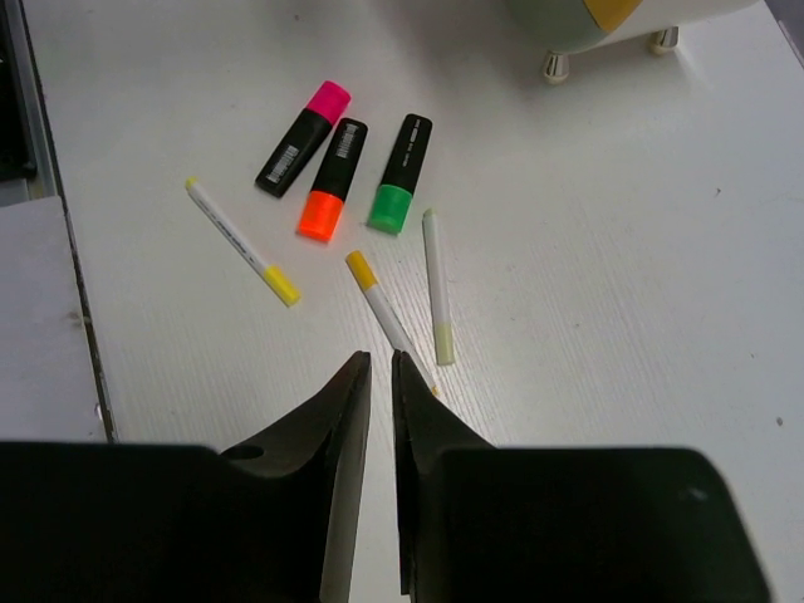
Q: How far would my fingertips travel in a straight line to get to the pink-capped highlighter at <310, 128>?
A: 11.4 inches
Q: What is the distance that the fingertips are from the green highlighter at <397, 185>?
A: 10.1 inches
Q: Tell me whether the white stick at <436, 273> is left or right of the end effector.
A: Right
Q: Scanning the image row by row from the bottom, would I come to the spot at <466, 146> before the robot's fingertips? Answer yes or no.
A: No
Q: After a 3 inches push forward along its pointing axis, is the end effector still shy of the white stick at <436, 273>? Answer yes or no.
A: Yes
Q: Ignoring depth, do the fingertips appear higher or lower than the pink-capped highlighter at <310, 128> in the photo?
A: Lower
